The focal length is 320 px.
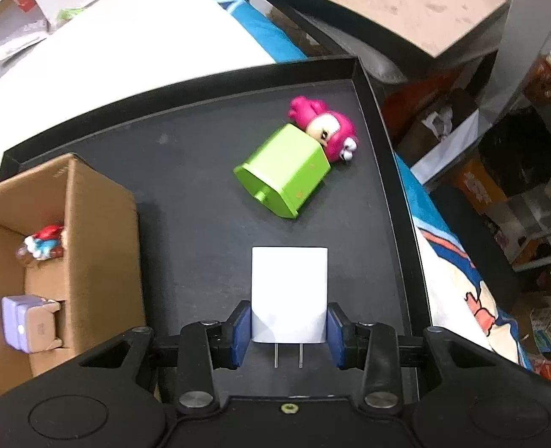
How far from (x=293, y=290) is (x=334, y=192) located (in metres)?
0.141

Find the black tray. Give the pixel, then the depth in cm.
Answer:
[196,190], 26.4 cm

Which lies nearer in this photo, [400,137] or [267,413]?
[267,413]

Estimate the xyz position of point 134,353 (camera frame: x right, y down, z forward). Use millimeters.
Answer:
(-39, 35, 75)

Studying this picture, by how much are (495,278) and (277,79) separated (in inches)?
19.66

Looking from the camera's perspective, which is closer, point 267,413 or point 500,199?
point 267,413

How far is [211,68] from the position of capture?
301 millimetres

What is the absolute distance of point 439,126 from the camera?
1.899 ft

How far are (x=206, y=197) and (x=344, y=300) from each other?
0.140 m

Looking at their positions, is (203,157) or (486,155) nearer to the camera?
(203,157)

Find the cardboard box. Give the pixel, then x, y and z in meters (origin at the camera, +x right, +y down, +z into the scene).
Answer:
(103, 258), at (-0.110, 0.021, 0.180)

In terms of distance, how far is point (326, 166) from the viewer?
22.9 centimetres

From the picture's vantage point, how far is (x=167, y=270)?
0.247 meters

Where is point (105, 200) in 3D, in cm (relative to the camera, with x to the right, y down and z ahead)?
(-11.6, -1.7, 19.3)

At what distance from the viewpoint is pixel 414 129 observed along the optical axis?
0.576 metres

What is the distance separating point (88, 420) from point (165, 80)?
33.4cm

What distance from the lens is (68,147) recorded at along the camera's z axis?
0.291 metres

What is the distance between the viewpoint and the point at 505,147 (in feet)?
1.502

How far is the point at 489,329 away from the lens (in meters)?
0.215

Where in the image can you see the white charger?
[289, 292]
